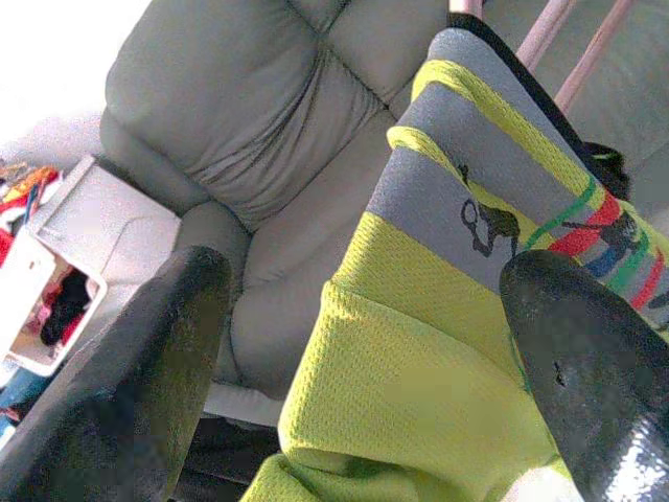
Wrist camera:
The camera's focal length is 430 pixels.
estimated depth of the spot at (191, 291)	3.1 inches
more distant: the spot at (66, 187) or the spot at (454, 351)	the spot at (66, 187)
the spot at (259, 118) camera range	38.9 inches
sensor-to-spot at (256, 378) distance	32.3 inches
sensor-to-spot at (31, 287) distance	32.1 inches
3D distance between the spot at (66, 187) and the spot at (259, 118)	17.7 inches
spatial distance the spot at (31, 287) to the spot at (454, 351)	37.0 inches
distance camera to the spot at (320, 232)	34.0 inches
